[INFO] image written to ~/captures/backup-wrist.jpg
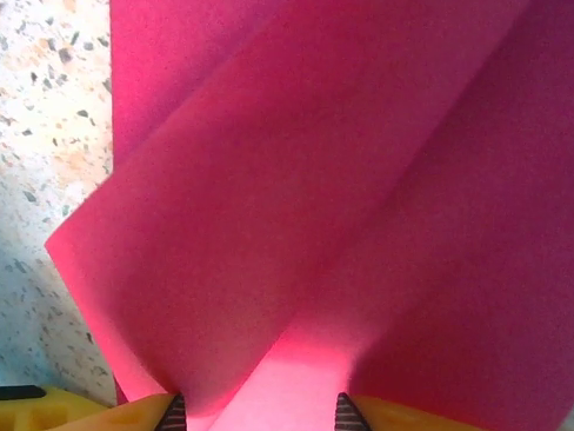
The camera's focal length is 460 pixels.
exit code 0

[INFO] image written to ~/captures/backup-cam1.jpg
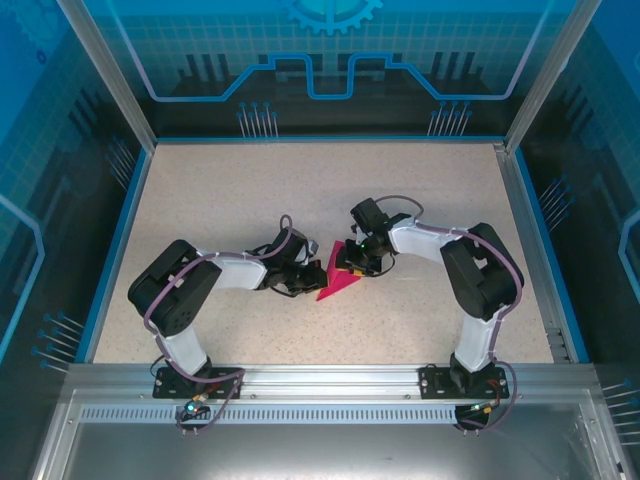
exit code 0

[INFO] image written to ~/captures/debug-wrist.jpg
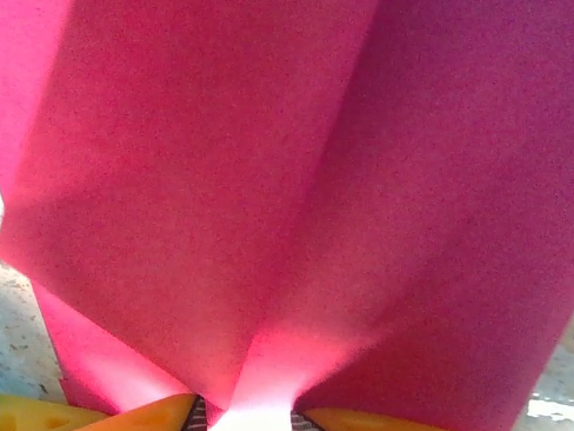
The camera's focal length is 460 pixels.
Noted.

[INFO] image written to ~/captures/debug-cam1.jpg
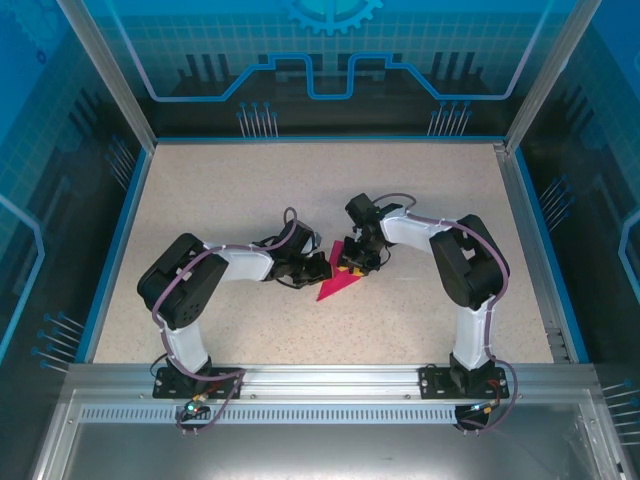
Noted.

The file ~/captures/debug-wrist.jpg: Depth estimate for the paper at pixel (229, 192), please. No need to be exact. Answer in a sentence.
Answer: The camera is separated from the paper at pixel (229, 192) by 7 centimeters.
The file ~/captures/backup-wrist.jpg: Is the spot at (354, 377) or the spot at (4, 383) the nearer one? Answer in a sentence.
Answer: Of the spot at (354, 377) and the spot at (4, 383), the camera is closer to the spot at (354, 377).
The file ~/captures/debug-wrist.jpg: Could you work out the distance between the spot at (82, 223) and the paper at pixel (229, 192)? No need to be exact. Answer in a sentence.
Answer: Going straight from the spot at (82, 223) to the paper at pixel (229, 192) covers 3 centimeters.
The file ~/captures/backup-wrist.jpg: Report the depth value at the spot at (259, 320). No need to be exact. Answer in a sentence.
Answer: The estimated depth of the spot at (259, 320) from the camera is 9 centimeters.
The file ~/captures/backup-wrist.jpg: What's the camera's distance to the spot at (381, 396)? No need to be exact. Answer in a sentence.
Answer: The spot at (381, 396) has a depth from the camera of 9 centimeters.
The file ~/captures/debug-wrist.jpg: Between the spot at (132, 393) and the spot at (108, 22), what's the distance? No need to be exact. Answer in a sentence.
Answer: The vector from the spot at (132, 393) to the spot at (108, 22) has a length of 8 centimeters.
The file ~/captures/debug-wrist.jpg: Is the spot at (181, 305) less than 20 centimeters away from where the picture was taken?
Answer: yes
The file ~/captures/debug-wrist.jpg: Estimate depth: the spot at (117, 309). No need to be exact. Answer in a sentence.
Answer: The range from the camera to the spot at (117, 309) is 9 centimeters.
